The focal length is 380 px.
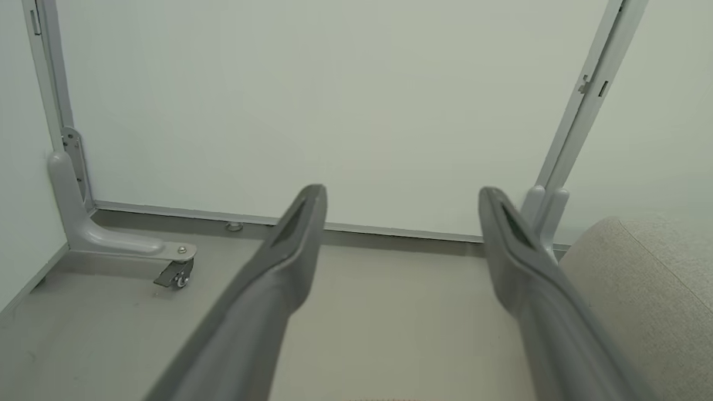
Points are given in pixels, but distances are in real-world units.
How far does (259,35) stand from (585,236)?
26.23 inches

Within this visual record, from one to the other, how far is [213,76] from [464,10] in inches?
18.52

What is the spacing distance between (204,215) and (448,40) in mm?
627

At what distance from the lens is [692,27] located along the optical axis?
663 millimetres

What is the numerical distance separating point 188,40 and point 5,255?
0.425 meters

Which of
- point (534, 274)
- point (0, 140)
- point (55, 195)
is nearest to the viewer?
point (534, 274)

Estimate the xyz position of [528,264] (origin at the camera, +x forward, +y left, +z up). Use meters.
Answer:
(0.075, -0.035, -0.013)

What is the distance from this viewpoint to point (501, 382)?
26.68 inches

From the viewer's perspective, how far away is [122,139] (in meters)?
0.755

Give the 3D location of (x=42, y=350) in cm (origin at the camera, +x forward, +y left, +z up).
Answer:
(63.1, 49.4, -23.7)

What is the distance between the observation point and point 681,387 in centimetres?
40.0

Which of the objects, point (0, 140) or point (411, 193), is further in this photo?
point (411, 193)

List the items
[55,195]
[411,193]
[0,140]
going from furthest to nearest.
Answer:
[411,193], [55,195], [0,140]

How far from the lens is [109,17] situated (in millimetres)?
636

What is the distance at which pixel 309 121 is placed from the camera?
29.52 inches

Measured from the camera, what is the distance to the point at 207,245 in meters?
0.879

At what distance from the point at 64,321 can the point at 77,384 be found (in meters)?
0.135

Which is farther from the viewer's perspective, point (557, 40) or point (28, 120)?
point (557, 40)

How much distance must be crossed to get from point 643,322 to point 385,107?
1.787 feet

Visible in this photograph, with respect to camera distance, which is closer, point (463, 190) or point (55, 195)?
point (55, 195)

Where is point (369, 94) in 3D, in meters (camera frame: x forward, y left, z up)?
(0.724, -0.026, 0.206)

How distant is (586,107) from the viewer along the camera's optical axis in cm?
75.3

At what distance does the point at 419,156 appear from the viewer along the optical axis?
799mm
